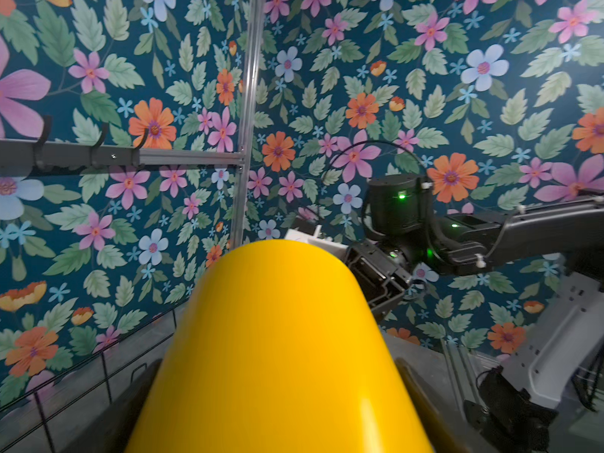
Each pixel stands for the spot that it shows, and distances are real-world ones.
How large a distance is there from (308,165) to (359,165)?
0.158 meters

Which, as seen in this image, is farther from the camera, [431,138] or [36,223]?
[431,138]

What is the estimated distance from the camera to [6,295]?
35.9 centimetres

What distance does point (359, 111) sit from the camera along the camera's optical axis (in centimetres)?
74.7

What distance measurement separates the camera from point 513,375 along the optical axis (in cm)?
42.8

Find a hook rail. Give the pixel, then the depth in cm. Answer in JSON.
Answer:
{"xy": [33, 157], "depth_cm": 32.9}

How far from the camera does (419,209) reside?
325mm

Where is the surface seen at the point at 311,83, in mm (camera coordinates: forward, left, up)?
(773, -25, 402)

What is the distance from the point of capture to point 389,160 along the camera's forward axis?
74.8cm

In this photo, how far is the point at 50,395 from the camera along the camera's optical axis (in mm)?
415

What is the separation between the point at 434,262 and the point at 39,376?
26.83 inches

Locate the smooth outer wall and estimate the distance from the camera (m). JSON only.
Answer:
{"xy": [279, 353], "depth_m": 0.064}

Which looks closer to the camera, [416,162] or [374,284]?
[374,284]

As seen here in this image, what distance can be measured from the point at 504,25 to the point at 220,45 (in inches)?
26.80

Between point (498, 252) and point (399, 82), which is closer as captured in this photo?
point (498, 252)

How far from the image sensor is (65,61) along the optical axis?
1.204 ft

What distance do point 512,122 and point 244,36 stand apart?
2.467ft

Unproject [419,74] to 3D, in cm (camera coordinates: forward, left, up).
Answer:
(68.5, -29.9, 36.6)

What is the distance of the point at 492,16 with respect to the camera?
620mm
